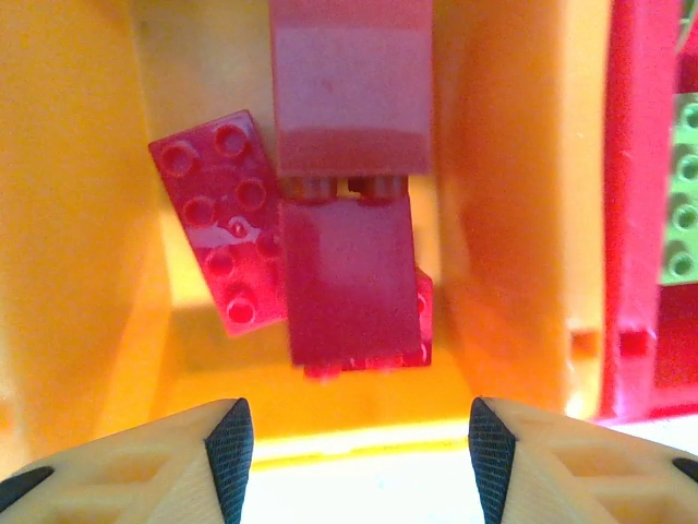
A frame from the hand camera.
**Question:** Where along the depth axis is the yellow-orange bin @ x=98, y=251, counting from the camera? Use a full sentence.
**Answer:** Looking through the camera, the yellow-orange bin @ x=98, y=251 is about 10.5 cm away.

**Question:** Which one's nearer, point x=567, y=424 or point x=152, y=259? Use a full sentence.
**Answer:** In the depth comparison of point x=567, y=424 and point x=152, y=259, the closer one is point x=567, y=424.

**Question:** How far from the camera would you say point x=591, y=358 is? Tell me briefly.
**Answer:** The camera depth at point x=591, y=358 is 8.5 cm.

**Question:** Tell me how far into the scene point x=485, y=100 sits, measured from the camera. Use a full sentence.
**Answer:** The estimated depth of point x=485, y=100 from the camera is 10.4 cm.

